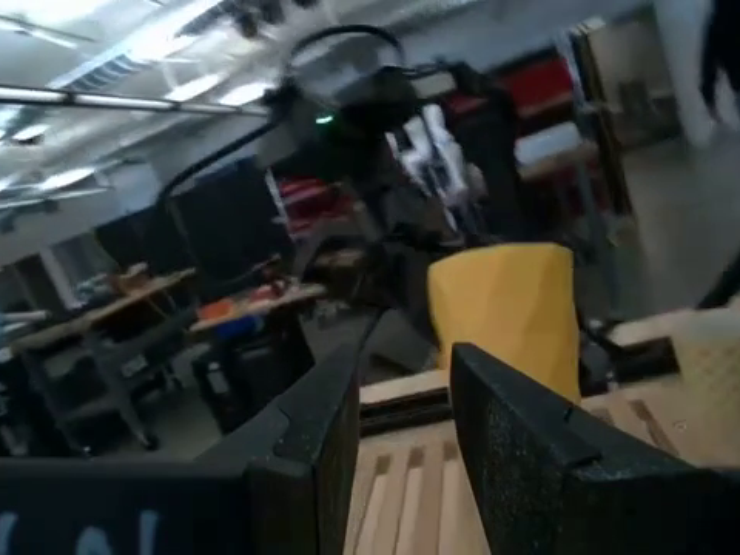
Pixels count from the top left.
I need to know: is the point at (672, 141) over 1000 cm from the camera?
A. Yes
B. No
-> B
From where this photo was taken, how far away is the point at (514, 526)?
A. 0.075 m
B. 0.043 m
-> A
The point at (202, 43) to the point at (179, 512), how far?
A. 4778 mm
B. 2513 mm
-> A
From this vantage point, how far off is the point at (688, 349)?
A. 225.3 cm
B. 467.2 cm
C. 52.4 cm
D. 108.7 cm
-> C
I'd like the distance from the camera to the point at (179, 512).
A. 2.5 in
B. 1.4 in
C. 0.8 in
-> B
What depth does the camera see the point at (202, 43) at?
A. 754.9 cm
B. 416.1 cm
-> B
